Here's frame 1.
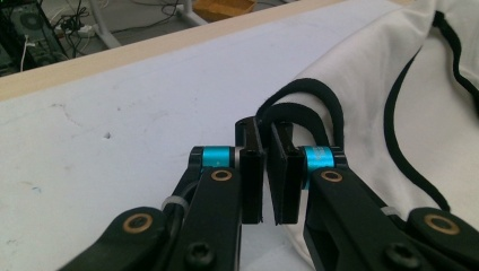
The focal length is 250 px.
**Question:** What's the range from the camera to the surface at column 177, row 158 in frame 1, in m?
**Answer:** 0.193 m

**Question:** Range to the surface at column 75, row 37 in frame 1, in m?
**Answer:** 1.519 m

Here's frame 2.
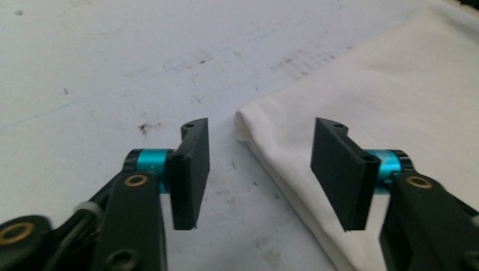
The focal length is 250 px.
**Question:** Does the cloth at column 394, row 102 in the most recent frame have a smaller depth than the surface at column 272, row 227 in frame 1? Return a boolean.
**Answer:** false

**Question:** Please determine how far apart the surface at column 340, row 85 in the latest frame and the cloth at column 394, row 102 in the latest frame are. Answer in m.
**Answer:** 0.048 m

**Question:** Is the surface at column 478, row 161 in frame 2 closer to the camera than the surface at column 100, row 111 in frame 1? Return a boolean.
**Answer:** true

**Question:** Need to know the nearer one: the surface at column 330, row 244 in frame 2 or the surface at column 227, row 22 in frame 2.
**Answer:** the surface at column 330, row 244 in frame 2

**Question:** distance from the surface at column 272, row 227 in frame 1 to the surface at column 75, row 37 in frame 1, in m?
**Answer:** 1.843 m

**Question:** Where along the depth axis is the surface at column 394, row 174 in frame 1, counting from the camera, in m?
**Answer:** 0.194 m

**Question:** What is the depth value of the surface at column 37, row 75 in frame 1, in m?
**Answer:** 0.254 m

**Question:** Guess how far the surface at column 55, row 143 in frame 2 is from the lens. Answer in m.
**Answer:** 0.132 m

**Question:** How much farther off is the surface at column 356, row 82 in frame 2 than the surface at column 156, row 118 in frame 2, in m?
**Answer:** 0.059 m

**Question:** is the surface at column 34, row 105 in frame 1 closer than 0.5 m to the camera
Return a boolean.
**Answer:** true

